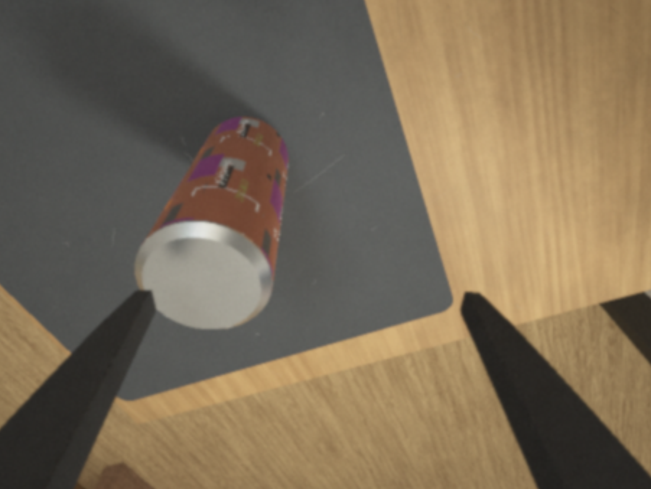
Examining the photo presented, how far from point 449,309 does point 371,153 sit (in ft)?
0.512

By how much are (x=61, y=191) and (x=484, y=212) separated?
0.294 meters

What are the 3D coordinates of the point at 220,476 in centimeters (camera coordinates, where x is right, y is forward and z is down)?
(-48.5, 193.6, 106.4)

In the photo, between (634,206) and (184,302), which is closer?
(184,302)

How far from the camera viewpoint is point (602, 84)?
254mm

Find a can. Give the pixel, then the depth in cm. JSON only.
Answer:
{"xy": [220, 230], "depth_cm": 15.0}

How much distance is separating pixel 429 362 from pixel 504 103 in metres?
1.403

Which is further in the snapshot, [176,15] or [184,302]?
[176,15]

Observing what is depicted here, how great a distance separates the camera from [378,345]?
374 mm

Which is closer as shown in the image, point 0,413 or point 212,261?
point 212,261

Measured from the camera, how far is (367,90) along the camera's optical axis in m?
0.251

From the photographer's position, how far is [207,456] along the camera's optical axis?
6.046ft

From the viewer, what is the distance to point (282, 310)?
347mm

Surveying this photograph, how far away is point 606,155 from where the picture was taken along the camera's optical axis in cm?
28.0

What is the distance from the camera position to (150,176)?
278 millimetres

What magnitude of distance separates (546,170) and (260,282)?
0.223 metres

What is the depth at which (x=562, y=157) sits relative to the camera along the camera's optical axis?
0.280 m

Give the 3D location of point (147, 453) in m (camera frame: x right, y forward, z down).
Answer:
(-0.771, 1.822, 0.907)
